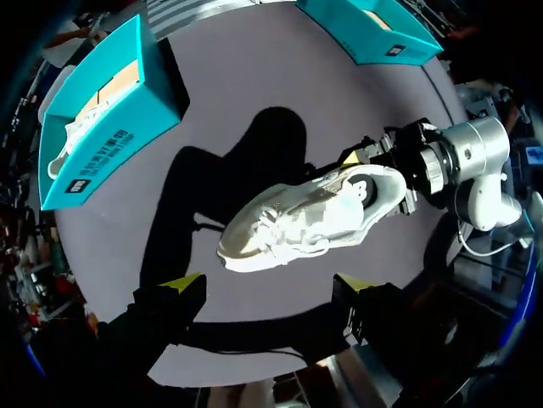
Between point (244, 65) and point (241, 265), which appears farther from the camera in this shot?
point (244, 65)

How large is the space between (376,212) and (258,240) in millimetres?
171

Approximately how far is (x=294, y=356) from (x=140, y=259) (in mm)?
417

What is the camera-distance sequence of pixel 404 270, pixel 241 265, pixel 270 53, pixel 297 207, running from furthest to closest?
pixel 404 270, pixel 270 53, pixel 241 265, pixel 297 207

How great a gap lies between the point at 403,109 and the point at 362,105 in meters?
0.139

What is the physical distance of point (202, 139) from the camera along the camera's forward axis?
282mm

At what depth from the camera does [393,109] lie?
0.300 m

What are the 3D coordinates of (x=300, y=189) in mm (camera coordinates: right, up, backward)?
(41, 25, -238)

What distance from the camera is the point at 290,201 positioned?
227 millimetres

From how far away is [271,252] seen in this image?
8.72 inches

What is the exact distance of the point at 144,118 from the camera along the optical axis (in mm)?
203

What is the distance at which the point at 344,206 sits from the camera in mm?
197

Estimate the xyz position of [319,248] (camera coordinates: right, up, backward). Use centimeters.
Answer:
(5.9, -4.8, -20.5)

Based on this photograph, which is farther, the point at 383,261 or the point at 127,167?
the point at 383,261

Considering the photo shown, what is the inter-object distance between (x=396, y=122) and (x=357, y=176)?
211mm

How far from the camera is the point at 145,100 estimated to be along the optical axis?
169 millimetres

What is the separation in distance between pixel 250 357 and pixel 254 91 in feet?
1.884

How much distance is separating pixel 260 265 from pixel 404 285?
385 mm

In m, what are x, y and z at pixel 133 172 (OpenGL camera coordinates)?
(-0.269, 0.069, -0.275)

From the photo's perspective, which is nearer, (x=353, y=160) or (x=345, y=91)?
(x=353, y=160)

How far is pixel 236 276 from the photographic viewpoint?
301 millimetres

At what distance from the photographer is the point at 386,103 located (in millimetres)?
298

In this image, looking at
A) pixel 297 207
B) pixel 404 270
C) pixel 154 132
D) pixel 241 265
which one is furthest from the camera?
pixel 404 270
